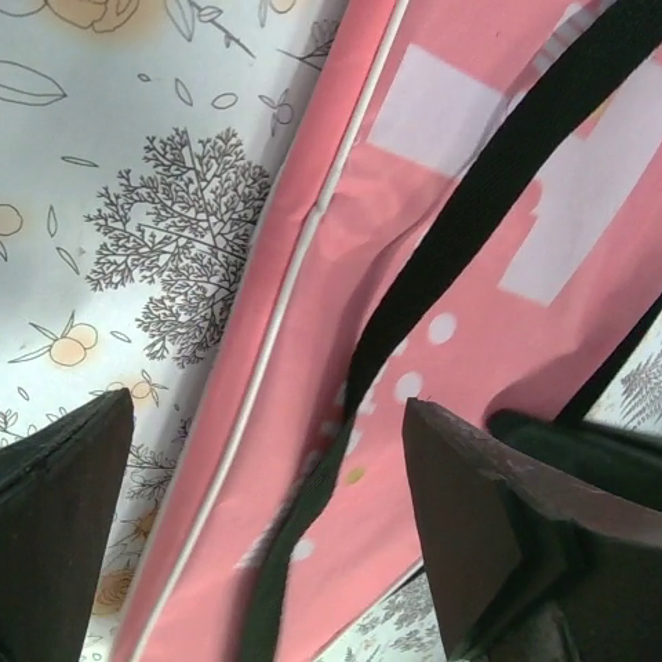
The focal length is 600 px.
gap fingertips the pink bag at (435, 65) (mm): 105
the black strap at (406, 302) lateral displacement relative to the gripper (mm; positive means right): 45
